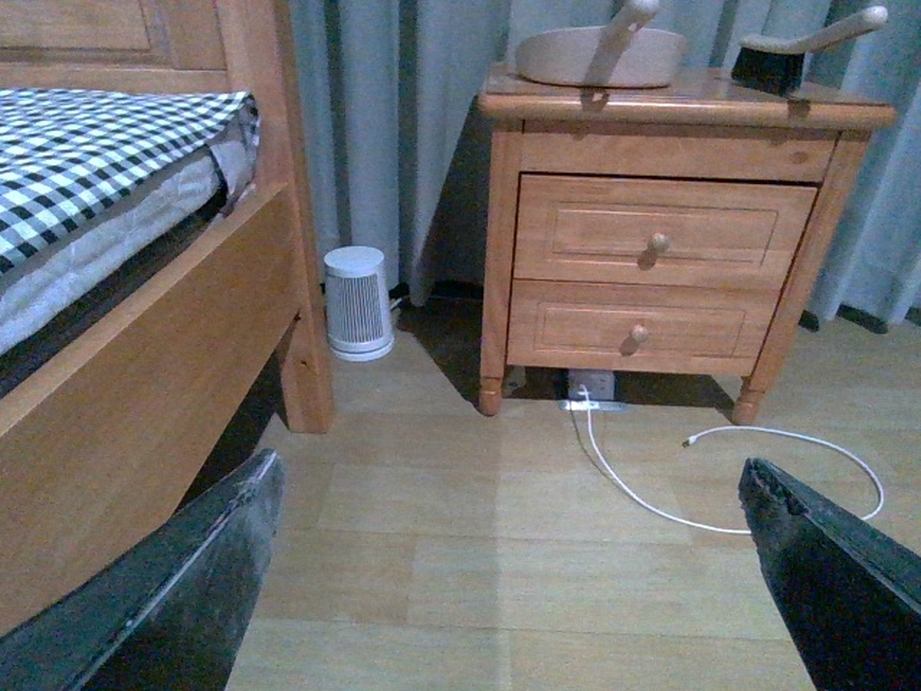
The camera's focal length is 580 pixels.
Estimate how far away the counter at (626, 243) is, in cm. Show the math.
Real span ≈ 44.6 cm
Edge pixels: (487, 239), (826, 249)
Span in the image = √((826 − 487)² + (249 − 239)²) = 339 px
Depth = focal length × real span / span in the image = 580 × 44.6 / 339 = 76.3 cm
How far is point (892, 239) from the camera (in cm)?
104.4
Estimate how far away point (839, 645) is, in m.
0.08
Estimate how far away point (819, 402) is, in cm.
97.0
